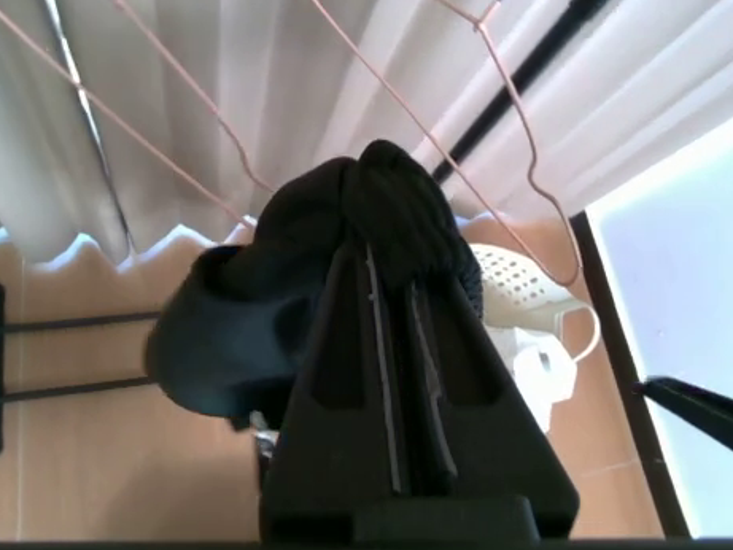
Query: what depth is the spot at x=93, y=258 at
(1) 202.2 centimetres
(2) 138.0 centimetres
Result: 2
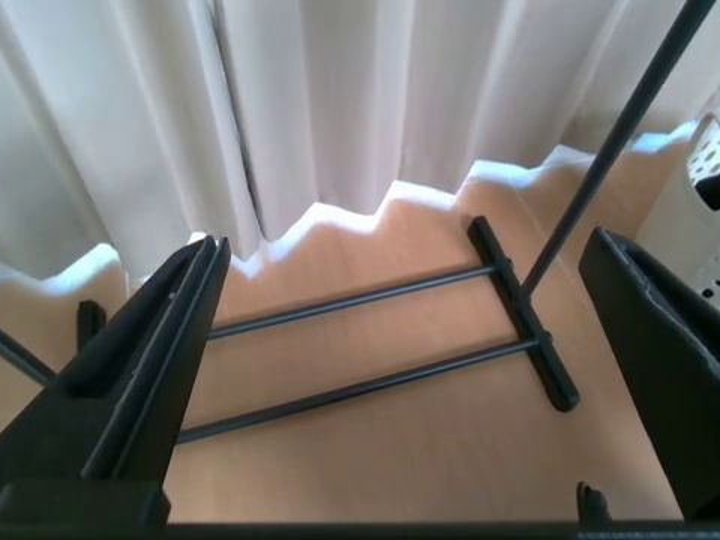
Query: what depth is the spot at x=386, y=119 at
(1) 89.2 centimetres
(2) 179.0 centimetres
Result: 1
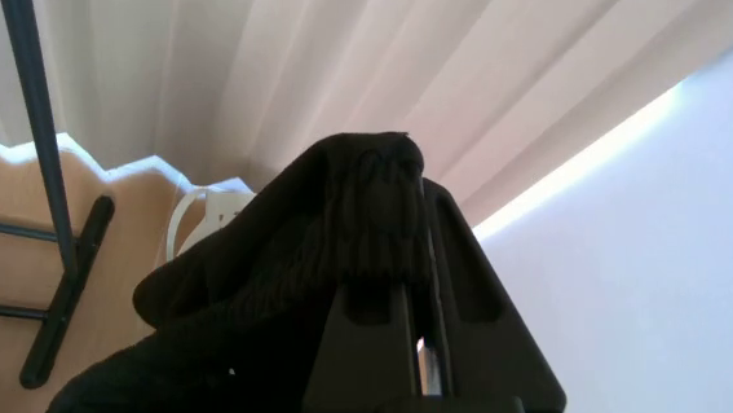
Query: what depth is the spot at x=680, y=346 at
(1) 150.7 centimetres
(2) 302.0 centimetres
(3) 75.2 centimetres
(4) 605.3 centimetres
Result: 3
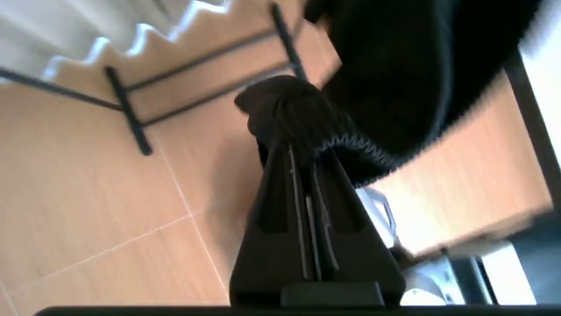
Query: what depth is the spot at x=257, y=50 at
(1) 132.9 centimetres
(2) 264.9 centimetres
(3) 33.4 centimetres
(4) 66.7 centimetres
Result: 1
